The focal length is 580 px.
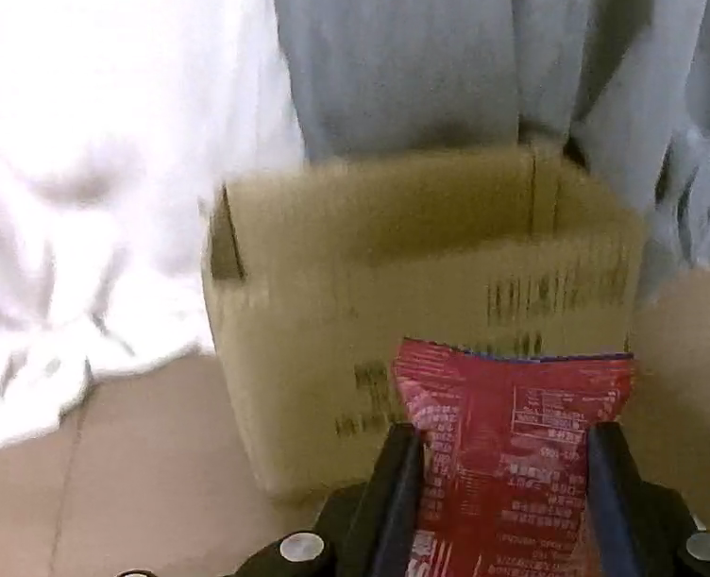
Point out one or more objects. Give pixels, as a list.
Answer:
- open cardboard box [416,255]

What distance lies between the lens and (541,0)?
0.34 meters

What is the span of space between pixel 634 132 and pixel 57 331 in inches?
19.68

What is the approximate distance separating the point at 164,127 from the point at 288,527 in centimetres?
24.8

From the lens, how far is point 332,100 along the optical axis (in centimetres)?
42.1

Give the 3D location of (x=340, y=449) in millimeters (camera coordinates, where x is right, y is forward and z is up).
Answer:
(-11, 319, -90)

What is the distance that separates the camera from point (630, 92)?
0.35m

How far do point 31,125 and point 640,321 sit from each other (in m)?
0.50

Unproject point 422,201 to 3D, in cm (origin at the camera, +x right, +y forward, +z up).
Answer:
(4.6, 40.2, 6.1)

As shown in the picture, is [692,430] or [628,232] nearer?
[628,232]

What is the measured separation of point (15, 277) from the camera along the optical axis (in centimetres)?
41.4

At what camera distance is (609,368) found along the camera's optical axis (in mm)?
119

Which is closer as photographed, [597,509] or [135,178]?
[597,509]

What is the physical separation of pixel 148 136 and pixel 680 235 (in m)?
0.40

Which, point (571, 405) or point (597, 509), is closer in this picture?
point (597, 509)

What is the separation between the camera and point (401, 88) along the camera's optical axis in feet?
1.28

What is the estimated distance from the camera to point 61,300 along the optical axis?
1.515 feet

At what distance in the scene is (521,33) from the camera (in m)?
0.36
